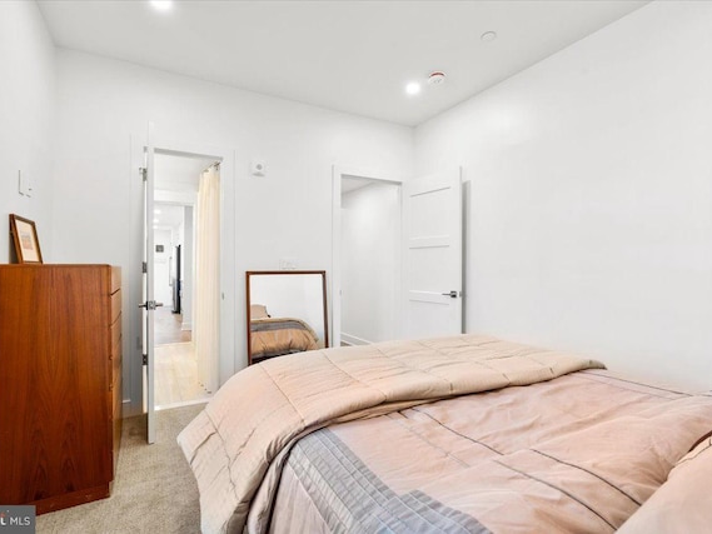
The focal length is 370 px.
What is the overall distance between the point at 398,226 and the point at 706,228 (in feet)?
8.44

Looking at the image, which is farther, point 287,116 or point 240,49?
point 287,116

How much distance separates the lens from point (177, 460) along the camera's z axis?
2195mm

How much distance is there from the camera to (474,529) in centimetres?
67

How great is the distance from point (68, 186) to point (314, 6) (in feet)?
6.90

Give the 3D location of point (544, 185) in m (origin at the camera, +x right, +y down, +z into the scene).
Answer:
(1.40, -0.60, 2.79)

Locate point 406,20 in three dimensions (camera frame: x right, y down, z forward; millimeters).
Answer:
(317, -1570, 2375)

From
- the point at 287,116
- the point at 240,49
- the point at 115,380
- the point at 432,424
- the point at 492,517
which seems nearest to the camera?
the point at 492,517

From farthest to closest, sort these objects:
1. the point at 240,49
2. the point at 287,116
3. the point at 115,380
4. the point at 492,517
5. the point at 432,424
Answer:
1. the point at 287,116
2. the point at 240,49
3. the point at 115,380
4. the point at 432,424
5. the point at 492,517

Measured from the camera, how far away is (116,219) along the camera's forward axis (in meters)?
2.76

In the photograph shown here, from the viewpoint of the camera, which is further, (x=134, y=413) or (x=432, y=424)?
(x=134, y=413)

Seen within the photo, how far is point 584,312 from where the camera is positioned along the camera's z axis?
8.28 ft

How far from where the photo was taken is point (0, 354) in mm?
1568

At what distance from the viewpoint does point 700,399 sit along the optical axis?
130 centimetres

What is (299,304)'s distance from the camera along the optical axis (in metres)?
3.51

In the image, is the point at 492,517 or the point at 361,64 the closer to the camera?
the point at 492,517

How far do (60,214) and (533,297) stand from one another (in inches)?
138

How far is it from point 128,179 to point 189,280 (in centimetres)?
421

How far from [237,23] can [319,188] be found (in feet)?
4.92

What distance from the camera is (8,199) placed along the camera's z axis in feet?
5.79

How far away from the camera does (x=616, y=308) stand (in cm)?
237

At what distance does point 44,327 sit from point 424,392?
170 cm

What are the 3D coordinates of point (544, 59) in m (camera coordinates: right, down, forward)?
(1.40, -1.54, 2.78)
